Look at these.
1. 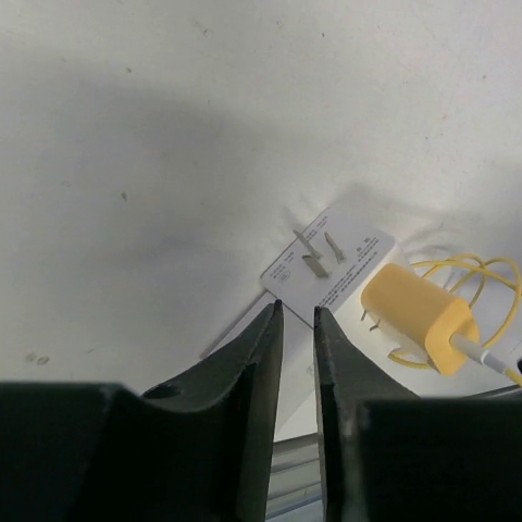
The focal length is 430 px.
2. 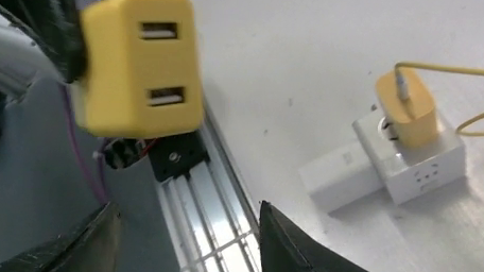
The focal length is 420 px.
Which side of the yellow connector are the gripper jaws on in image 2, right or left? right
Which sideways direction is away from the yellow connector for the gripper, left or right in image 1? left
